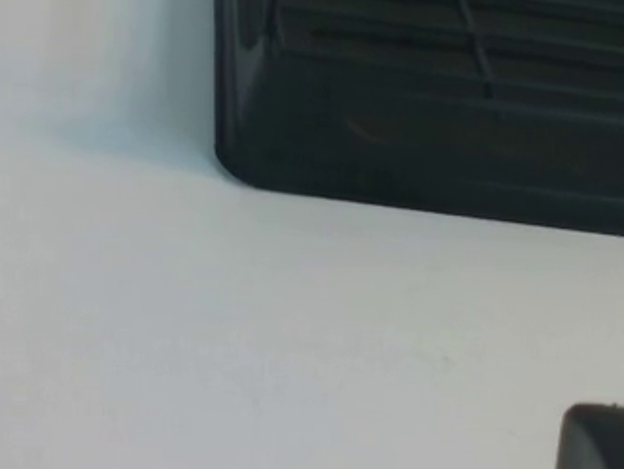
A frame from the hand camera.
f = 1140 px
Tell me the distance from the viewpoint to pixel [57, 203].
34.5 centimetres
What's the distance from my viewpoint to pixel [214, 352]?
30.8 centimetres
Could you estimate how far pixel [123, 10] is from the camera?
43.5 centimetres
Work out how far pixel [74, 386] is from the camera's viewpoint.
29.0 centimetres
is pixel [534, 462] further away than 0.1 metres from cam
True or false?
true
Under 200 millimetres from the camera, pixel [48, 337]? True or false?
false
